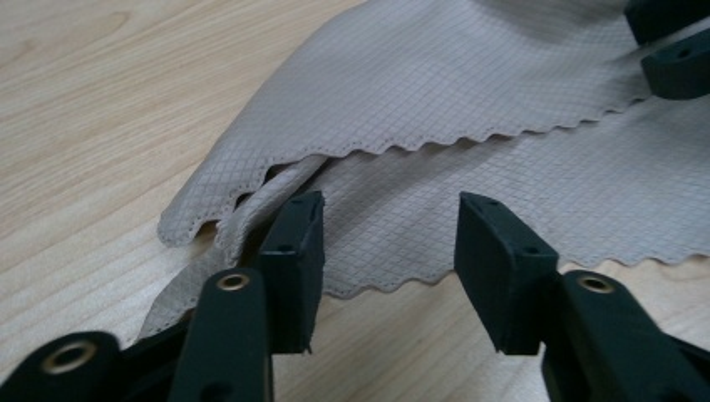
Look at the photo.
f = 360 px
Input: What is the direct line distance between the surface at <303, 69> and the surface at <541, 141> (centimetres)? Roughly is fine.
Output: 10 cm
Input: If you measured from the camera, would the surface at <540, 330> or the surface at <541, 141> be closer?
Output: the surface at <540, 330>
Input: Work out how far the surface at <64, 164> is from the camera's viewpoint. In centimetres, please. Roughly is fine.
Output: 13 cm
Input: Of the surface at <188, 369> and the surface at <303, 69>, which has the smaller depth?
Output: the surface at <188, 369>
